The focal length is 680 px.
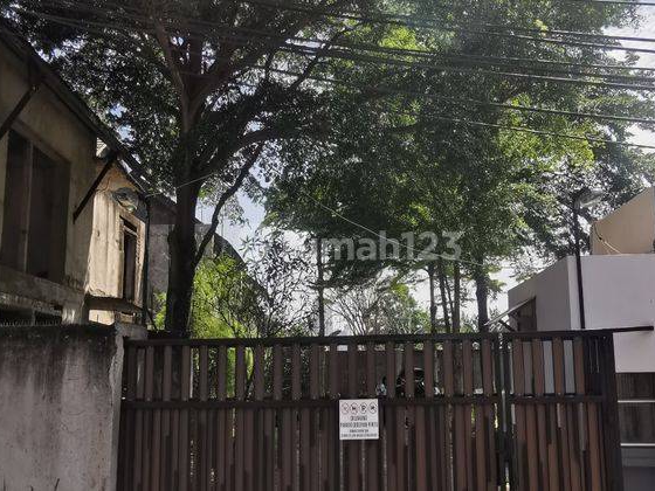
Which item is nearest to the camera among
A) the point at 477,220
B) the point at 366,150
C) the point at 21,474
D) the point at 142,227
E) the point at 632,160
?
the point at 21,474

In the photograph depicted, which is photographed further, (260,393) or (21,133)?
(21,133)

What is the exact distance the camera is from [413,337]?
6193 mm

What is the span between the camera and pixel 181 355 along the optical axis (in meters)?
6.34

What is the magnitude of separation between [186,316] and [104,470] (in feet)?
20.6

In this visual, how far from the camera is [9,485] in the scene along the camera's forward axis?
5.89m

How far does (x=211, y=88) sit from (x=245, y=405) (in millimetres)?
7407

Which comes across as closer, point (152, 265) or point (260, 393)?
point (260, 393)

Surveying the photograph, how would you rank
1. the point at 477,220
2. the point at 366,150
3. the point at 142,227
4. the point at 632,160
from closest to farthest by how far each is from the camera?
the point at 366,150 < the point at 477,220 < the point at 142,227 < the point at 632,160

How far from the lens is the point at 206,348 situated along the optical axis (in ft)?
20.7

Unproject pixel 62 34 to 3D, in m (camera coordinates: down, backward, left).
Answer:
(-3.75, -12.32, 4.71)

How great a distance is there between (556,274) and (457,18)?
4627 mm

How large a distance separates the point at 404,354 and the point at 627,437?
6.17 m

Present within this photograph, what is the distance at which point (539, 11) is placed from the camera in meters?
13.8

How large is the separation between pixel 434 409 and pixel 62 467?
10.6 feet

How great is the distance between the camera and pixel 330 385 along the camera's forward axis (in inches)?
245

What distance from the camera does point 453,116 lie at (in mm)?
11452

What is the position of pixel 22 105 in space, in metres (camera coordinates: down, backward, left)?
(-2.05, -10.20, 4.47)

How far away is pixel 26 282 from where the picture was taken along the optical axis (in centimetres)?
1120

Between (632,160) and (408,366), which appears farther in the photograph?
(632,160)

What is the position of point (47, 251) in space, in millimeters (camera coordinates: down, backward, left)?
(118, -12706, 5126)

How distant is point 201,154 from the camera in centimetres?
1180

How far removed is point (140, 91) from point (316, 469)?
9797 millimetres
